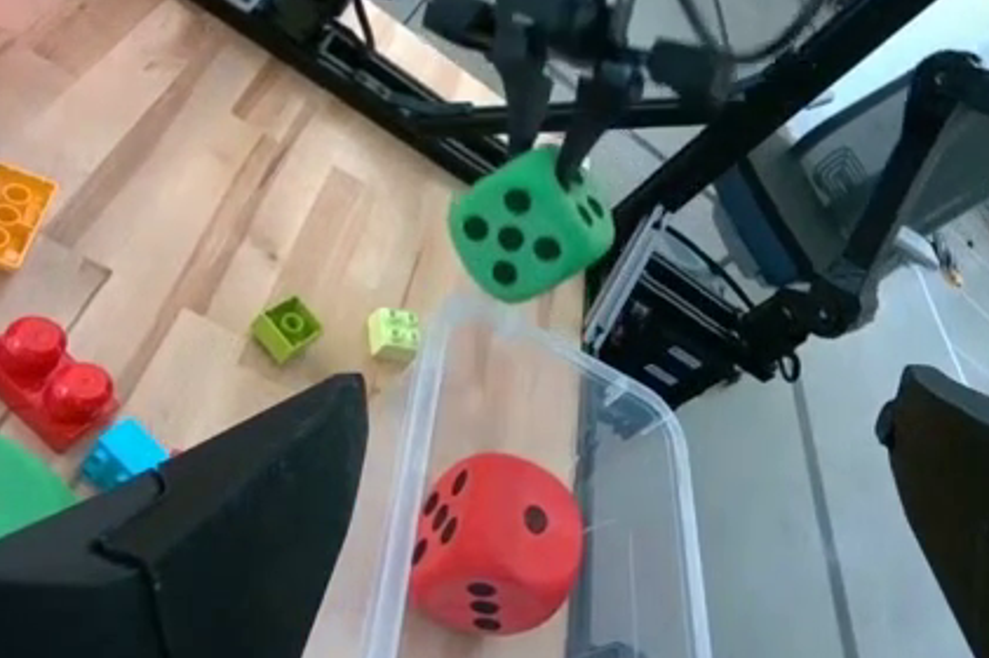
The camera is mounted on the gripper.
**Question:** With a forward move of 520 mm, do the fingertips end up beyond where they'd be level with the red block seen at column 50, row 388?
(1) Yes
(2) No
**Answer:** 1

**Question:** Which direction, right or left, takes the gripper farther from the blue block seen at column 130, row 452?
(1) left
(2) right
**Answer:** 2

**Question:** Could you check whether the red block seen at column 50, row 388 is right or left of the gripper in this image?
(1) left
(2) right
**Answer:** 1

